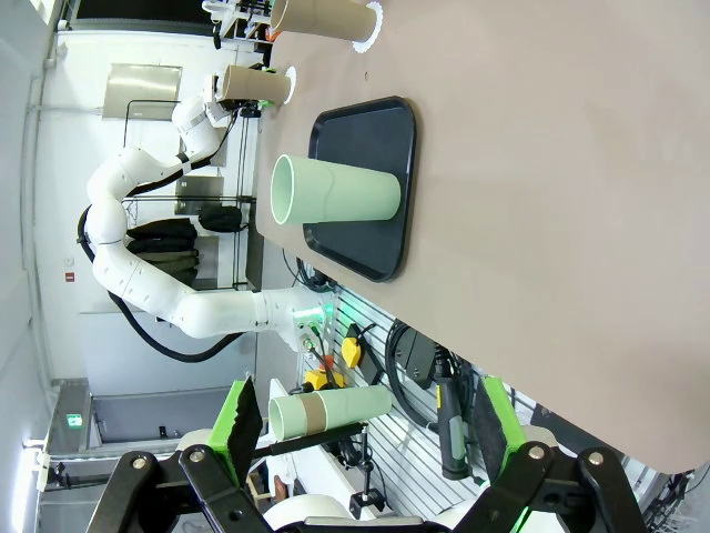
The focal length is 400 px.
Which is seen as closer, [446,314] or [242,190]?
[446,314]

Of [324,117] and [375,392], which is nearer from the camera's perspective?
[324,117]

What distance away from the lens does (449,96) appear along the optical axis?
439 millimetres

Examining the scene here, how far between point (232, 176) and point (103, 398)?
311.2 centimetres

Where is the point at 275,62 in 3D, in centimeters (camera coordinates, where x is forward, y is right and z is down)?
(100.7, -23.0, -61.0)

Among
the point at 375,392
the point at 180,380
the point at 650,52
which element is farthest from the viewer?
the point at 180,380

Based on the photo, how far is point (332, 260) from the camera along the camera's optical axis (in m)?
0.699

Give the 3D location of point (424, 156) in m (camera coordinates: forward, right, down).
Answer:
(0.488, 0.086, -0.155)

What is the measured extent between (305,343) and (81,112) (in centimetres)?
393.0

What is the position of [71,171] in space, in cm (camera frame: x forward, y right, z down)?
(333.8, -298.3, -111.5)

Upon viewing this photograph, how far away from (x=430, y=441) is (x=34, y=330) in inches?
176.88

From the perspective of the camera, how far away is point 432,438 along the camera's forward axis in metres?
0.712

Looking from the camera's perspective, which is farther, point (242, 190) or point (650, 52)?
point (242, 190)

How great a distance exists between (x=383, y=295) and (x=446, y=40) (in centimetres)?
36.4

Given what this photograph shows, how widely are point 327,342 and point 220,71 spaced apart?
12.729 ft

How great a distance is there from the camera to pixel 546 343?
344mm

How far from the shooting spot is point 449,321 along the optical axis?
1.515ft

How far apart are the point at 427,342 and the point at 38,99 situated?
4373 millimetres

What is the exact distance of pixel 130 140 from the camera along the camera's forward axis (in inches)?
139.79

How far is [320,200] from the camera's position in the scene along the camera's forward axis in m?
0.468

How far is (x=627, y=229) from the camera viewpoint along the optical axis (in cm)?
26.9

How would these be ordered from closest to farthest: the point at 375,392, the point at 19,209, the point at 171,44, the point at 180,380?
the point at 375,392 → the point at 19,209 → the point at 171,44 → the point at 180,380

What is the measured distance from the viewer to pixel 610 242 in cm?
28.3
